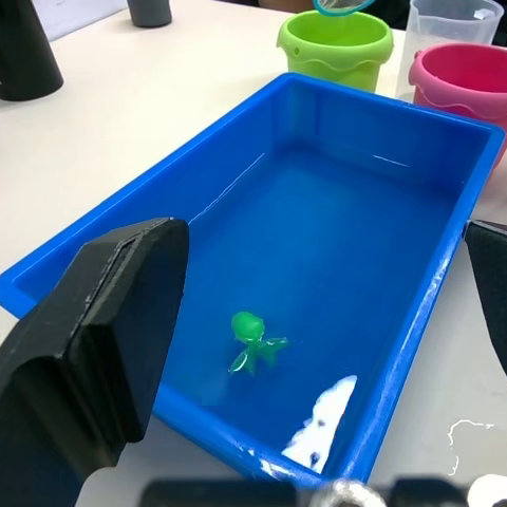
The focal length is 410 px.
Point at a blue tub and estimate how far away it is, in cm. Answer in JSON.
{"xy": [351, 248], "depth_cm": 28.4}
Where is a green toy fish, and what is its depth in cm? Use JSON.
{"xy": [247, 326], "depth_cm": 22.0}
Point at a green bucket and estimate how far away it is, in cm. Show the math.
Location: (343, 50)
Edge pixels: (280, 30), (388, 57)
Size in the image = sqrt((388 - 280)^2 + (57 - 30)^2) = 111 px
Real size: about 10.4 cm
Distance from the camera = focal length * real size / size in the image = 410 * 10.4 / 111 = 38.4 cm
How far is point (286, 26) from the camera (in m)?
0.38
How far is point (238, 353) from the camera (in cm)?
22.2
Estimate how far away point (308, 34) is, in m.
0.43
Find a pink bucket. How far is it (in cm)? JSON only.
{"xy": [480, 69], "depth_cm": 37.2}
